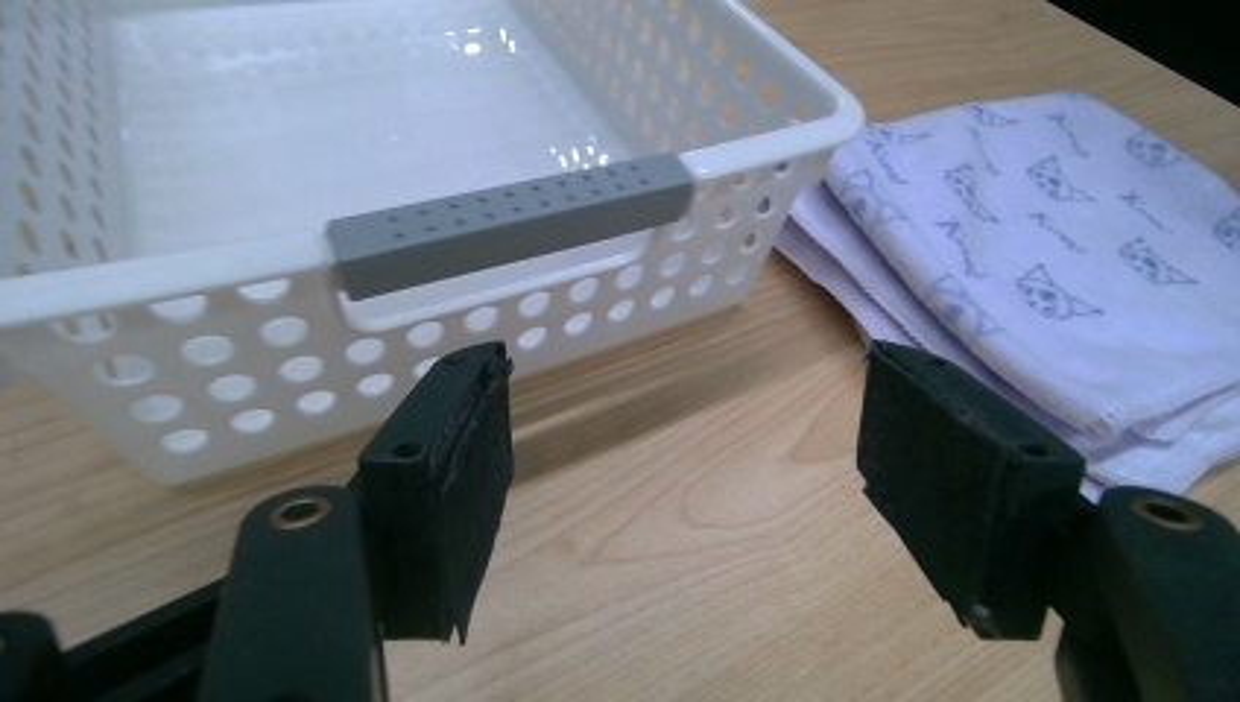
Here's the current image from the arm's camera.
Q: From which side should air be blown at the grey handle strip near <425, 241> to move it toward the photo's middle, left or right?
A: Left
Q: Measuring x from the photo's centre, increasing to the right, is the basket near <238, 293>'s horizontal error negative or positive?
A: Negative
